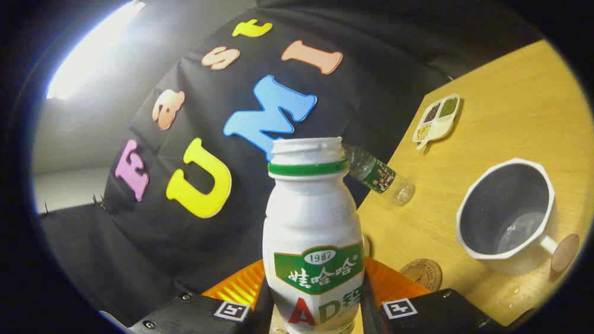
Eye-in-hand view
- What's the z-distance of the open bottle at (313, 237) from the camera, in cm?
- Around 8.1 centimeters
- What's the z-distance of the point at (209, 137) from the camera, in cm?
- Around 75.4 centimeters
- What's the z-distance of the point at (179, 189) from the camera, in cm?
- Around 72.4 centimeters
